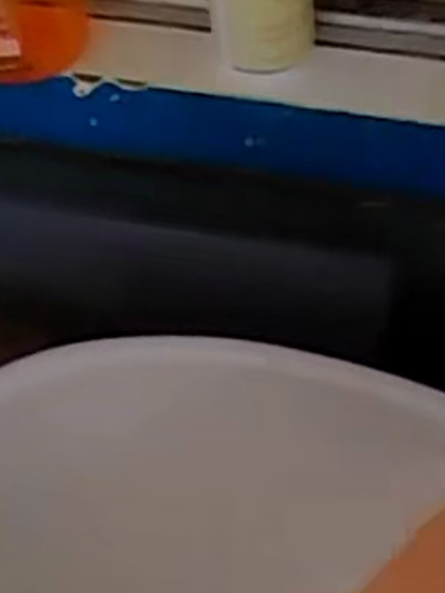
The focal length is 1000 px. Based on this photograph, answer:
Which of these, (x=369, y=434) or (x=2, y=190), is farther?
(x=2, y=190)

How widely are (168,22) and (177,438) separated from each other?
10.74 inches

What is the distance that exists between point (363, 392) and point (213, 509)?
12.8 centimetres

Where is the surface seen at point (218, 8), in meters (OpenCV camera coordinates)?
(-0.002, -0.163, 0.554)

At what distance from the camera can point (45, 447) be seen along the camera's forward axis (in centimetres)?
65.5

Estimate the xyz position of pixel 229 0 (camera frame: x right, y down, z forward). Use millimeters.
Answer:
(4, -163, 541)

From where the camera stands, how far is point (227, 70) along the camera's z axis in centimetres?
59.0

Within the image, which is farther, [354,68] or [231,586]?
[231,586]

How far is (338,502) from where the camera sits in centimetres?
66.2

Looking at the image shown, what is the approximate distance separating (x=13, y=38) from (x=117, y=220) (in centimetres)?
16.2

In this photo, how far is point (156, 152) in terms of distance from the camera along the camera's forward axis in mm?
661

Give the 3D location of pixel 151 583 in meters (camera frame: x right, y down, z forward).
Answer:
(-0.046, 0.186, 0.676)

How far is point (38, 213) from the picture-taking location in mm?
725

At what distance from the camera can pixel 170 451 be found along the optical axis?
0.663m

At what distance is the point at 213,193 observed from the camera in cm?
67.3

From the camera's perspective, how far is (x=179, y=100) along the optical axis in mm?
616

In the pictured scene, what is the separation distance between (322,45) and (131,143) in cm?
14.2

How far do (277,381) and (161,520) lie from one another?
121 millimetres

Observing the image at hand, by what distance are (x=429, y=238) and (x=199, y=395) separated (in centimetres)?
18.0

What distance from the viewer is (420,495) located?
2.129 feet
